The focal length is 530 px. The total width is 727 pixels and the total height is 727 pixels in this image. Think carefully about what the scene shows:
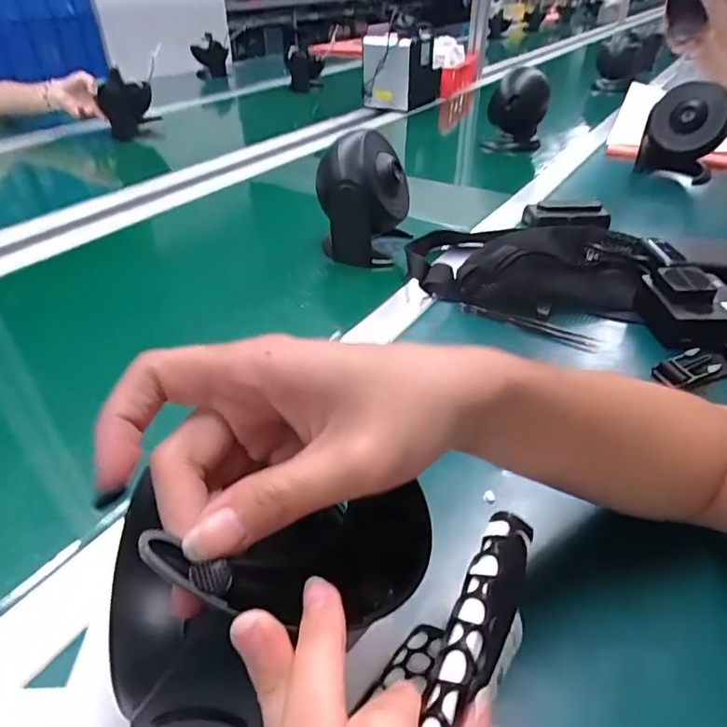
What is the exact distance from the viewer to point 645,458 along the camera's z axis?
0.266 m

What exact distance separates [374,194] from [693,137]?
1.862 feet

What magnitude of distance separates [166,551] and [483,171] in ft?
3.298

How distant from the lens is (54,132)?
3.742 feet

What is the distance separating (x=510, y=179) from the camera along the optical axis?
3.425 ft

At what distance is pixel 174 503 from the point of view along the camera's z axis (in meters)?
0.157

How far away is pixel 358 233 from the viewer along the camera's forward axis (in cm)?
62.1

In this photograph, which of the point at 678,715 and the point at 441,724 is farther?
the point at 678,715

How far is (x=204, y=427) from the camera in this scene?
0.550 ft

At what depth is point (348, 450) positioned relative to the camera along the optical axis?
0.513 feet

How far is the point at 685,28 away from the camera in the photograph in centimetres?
104.9

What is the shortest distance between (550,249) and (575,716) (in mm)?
494

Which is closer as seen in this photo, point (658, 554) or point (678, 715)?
point (678, 715)

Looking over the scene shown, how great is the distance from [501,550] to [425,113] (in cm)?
131.6

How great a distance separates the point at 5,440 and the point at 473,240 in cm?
68.3

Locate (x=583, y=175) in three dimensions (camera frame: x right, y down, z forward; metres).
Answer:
(0.354, -0.302, 0.852)

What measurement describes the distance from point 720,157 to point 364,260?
2.188 ft

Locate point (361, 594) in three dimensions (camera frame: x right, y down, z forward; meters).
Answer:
(-0.001, 0.075, 0.171)

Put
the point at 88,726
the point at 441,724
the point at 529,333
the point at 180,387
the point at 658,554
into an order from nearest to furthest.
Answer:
the point at 441,724
the point at 180,387
the point at 88,726
the point at 658,554
the point at 529,333

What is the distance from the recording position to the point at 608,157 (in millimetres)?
948

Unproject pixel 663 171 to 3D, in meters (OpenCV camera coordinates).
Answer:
(0.489, -0.314, 0.864)

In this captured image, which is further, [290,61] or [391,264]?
[290,61]

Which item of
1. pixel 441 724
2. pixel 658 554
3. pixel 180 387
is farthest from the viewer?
pixel 658 554
